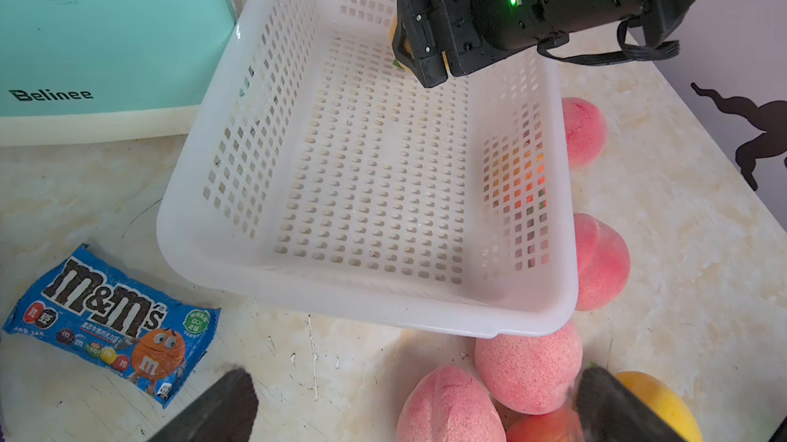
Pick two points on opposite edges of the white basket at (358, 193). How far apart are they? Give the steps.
Real size ≈ 26.3 cm
Opposite edges: (212, 81), (569, 176)
Size in pixels = √((569 − 212)² + (176 − 81)²) = 369 px
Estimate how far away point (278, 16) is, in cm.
28.9
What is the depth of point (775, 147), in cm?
52.5
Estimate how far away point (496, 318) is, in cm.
21.5
